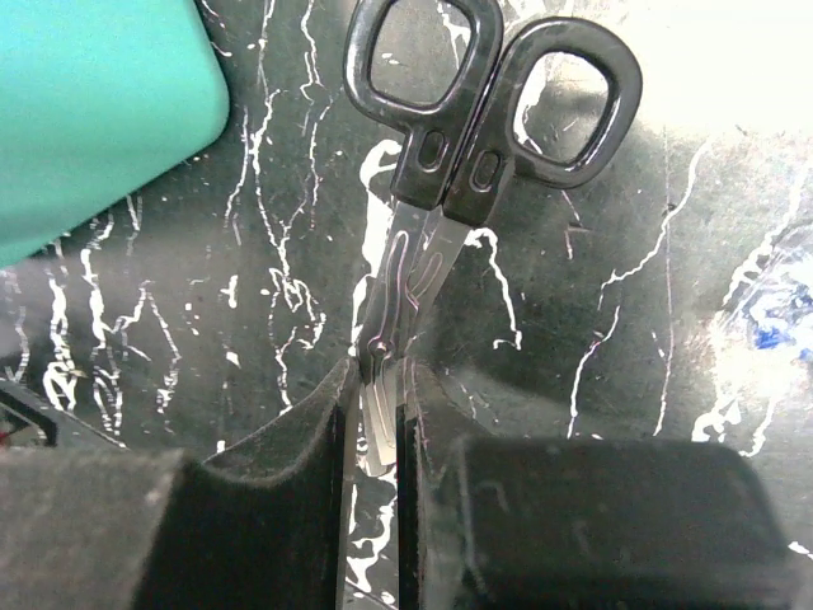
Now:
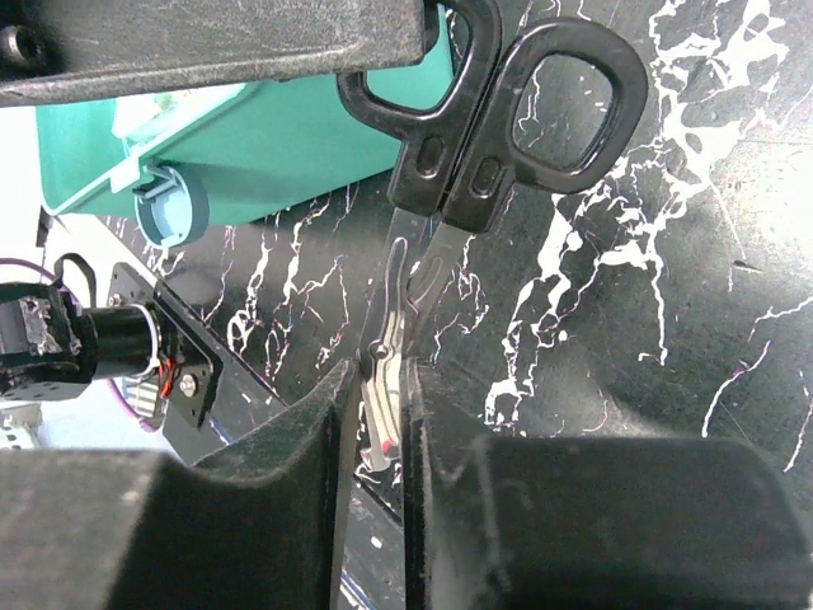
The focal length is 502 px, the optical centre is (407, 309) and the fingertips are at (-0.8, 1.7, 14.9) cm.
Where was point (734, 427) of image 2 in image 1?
[601, 401]
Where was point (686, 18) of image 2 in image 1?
out of view
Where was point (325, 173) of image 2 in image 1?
[97, 188]
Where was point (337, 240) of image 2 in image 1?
[136, 265]
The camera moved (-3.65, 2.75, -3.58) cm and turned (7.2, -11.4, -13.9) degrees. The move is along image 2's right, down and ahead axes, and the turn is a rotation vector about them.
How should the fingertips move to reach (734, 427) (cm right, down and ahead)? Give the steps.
In image 1: (601, 401)
Lens distortion: small
Corrected for the turn = (601, 401) rotated by (-7.2, 11.4, 13.9) degrees = (696, 545)
Shift in y = 545 - 427 = 118 px
Pixels from centre = 545 - 309 = 236 px
Depth = (focal length · move down - pixels from centre · move ahead) / shift = (502 · 2.75 - 236 · (-3.58)) / 118 = (1380.5 - (-844.88)) / 118 = 2225.38 / 118 = 18.9 cm
Right of the camera ≈ 12.6 cm
Down from the camera ≈ 4.5 cm
From the fingertips = (right, down, depth) - fingertips = (12.6, 4.5, 18.9) - (-0.8, 1.7, 14.9) = (13.4, 2.8, 4.0) cm
Between the fingers? no
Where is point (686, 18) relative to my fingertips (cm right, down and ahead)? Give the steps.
In image 1: out of view, so can't triangulate
Depth ≈ 19.3 cm
Right of the camera ≈ 10.9 cm
Down from the camera ≈ -11.4 cm
From the fingertips = (right, down, depth) - fingertips = (10.9, -11.4, 19.3) - (-0.8, 1.7, 14.9) = (11.7, -13.1, 4.4) cm
Between the fingers? no
